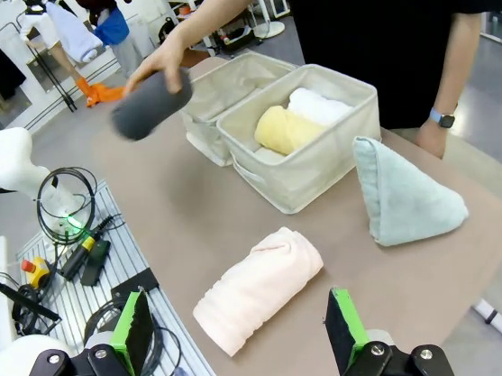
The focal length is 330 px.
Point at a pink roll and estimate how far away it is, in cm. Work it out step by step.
Pixel: (260, 287)
Edges: (207, 335), (306, 238)
Size in pixels = √((306 − 207)² + (335 − 238)²) = 139 px
True size ≈ 21.6 cm
Depth = focal length × true size / size in pixels = 330 × 21.6 / 139 = 51.3 cm
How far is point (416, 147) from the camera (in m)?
0.632
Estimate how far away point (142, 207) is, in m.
0.780
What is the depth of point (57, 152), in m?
3.107
